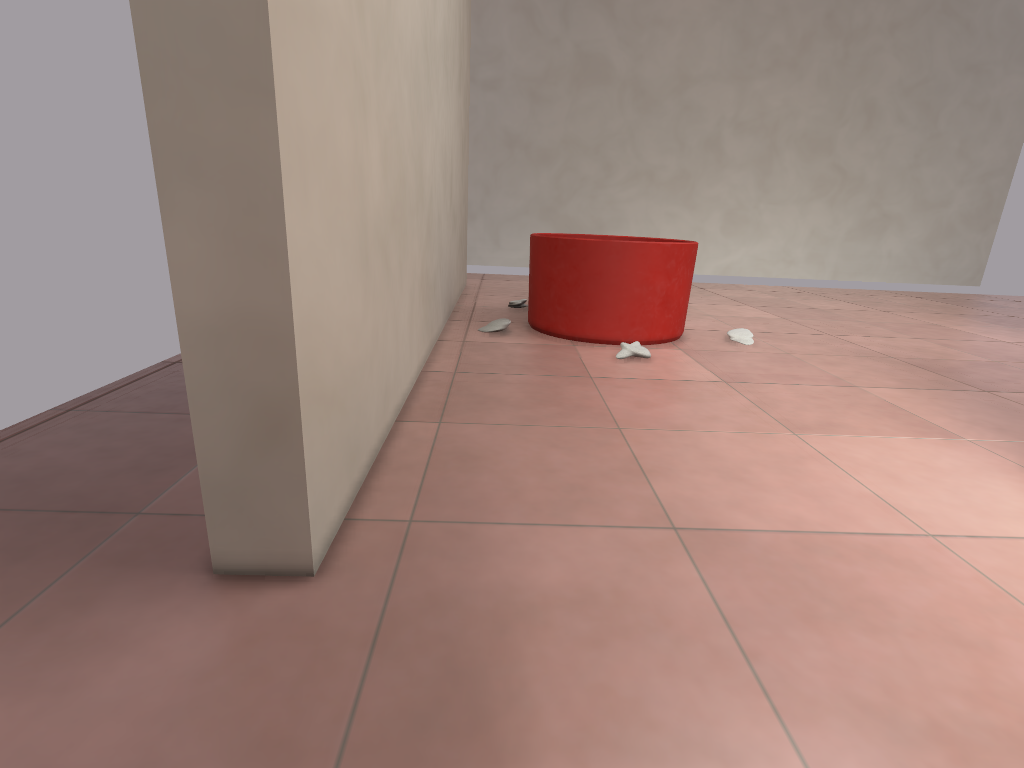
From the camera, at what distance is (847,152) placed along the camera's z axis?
17.260 feet

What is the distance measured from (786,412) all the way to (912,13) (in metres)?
5.673

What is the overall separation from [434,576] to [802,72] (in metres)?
6.067

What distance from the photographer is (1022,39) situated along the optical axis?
499.3cm

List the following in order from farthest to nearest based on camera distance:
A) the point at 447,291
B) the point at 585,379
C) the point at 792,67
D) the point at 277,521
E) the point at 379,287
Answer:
the point at 792,67, the point at 447,291, the point at 585,379, the point at 379,287, the point at 277,521

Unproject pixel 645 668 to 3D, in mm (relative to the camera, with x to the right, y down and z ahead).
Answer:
(156, 333, 624)

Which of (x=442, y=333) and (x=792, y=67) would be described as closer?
(x=442, y=333)

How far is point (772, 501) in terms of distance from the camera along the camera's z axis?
101.9 cm

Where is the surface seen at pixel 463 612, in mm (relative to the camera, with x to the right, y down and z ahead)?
(-64, 299, 699)

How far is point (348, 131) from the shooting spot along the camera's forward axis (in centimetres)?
84.4

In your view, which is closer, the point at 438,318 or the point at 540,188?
the point at 438,318

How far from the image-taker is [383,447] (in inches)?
46.29

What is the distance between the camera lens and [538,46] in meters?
4.938

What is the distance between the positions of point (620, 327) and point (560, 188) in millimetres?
3543

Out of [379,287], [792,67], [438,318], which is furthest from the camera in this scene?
[792,67]

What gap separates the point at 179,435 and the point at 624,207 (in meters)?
4.964

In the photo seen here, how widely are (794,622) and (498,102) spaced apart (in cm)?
531.5

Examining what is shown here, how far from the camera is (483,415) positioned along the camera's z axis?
1.390 m

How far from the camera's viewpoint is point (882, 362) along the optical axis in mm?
2152

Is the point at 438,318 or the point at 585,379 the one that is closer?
the point at 585,379

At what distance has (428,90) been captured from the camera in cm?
169.6

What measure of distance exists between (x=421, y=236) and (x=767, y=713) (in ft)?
4.802

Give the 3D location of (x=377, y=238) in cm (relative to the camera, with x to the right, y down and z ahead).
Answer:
(-26.9, -29.1, 106.8)
